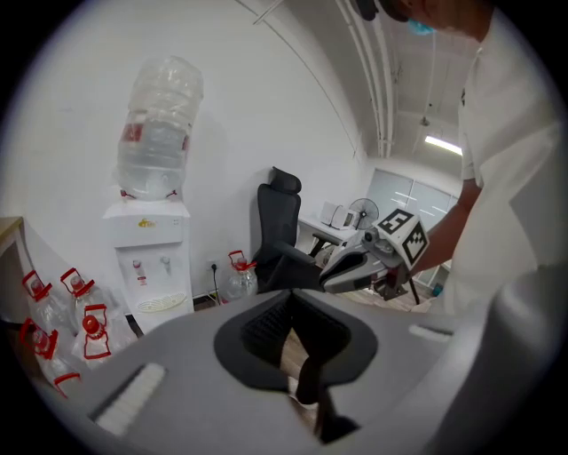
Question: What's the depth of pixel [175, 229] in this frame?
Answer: approx. 39.3 centimeters

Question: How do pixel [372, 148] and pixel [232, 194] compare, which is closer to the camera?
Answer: pixel [232, 194]

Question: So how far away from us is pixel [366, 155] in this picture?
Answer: approx. 301.2 centimeters

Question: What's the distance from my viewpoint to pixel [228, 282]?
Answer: approx. 78.6 centimeters

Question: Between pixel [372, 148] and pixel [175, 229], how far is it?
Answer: approx. 448.6 centimeters

